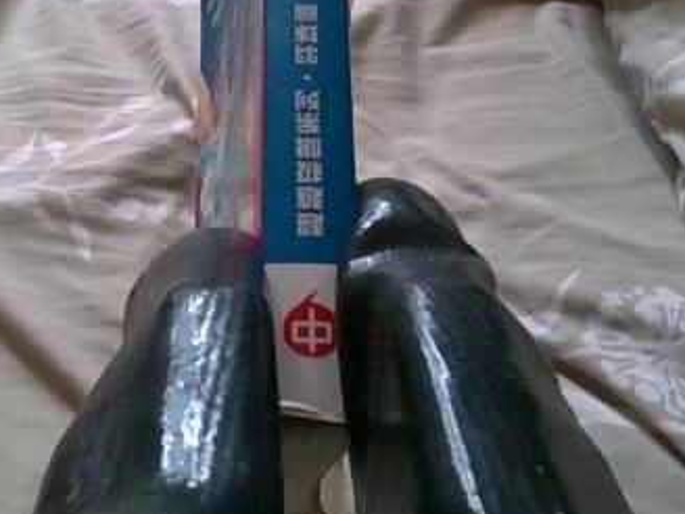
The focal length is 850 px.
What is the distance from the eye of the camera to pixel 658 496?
12.32 inches

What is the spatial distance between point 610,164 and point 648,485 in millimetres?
168

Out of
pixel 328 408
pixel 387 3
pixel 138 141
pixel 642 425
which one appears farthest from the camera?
pixel 387 3

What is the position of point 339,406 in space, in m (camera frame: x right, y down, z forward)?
(-0.001, 0.015, 0.085)

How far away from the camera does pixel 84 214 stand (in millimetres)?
407

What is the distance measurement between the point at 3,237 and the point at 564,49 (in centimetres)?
32.5

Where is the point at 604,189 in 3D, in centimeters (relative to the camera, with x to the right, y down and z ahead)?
(12.3, -3.3, 41.2)

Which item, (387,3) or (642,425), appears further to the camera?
(387,3)

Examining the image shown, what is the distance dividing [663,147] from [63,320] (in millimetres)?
297

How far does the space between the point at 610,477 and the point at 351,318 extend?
26mm

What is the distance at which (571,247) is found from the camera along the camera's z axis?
38.6 cm

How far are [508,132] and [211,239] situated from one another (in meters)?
0.384

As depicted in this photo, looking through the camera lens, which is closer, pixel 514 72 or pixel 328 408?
pixel 328 408

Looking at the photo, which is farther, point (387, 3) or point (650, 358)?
point (387, 3)

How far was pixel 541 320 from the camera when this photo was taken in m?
0.361

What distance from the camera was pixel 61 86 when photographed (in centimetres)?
47.7

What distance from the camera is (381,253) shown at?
83mm

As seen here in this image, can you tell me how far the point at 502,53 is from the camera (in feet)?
1.613

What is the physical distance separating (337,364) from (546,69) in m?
0.424

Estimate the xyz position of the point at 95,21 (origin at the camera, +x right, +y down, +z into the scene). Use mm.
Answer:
(-161, -152, 521)

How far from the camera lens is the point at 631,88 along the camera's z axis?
1.451ft

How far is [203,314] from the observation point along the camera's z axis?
0.069 m

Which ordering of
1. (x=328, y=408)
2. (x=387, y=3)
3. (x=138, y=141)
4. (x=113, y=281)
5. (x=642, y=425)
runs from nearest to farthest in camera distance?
(x=328, y=408)
(x=642, y=425)
(x=113, y=281)
(x=138, y=141)
(x=387, y=3)
